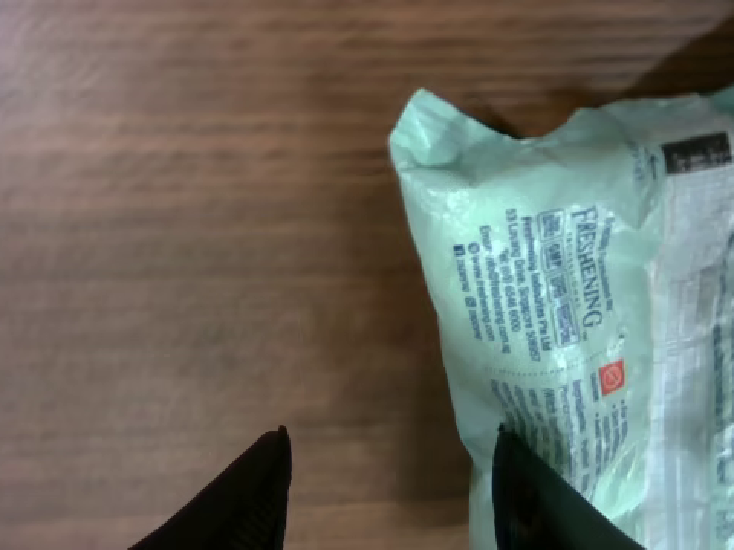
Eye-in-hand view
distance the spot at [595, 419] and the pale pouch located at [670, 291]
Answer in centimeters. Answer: 2.6 cm
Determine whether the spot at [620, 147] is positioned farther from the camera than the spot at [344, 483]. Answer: no
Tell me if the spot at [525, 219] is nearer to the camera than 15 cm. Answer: yes
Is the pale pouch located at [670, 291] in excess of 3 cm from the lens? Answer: yes
